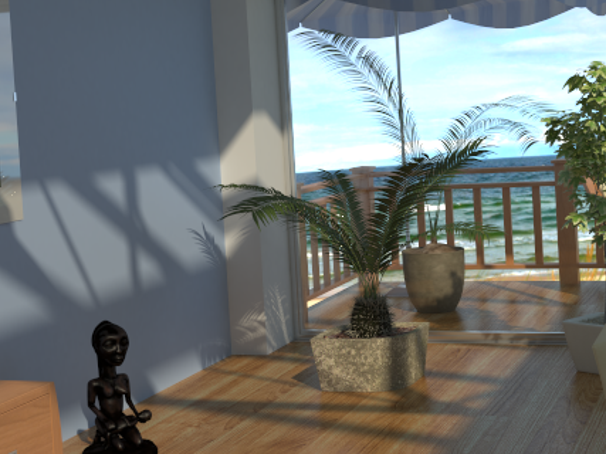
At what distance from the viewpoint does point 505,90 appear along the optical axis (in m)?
6.41

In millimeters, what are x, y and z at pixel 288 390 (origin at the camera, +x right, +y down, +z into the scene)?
(-64, 737, 5733)

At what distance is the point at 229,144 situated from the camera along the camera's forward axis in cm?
652

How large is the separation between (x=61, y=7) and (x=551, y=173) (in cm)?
266

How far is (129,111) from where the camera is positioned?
5.63 m

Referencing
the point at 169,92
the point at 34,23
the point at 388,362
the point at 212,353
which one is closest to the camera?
the point at 34,23

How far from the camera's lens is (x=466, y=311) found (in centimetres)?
661

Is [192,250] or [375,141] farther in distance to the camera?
[375,141]

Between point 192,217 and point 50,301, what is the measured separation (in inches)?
53.1

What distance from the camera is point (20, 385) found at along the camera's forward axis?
3997mm

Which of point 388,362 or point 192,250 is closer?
point 388,362

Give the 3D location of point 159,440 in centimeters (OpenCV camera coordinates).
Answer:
(-56, 84, 501)

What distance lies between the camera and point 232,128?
6501 mm

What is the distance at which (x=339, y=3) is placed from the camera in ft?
21.9

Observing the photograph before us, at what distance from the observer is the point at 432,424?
5.01 m

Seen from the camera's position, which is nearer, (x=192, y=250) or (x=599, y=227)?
(x=599, y=227)

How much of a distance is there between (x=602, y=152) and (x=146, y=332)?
2.19 m

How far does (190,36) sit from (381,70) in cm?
105

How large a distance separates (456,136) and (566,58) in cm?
69

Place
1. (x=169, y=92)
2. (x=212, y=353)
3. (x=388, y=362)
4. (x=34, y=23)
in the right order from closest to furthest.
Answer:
(x=34, y=23) < (x=388, y=362) < (x=169, y=92) < (x=212, y=353)

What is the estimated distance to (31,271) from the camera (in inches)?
192

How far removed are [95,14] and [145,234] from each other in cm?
104

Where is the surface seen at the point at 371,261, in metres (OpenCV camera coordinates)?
(0.31, 0.15, 5.68)
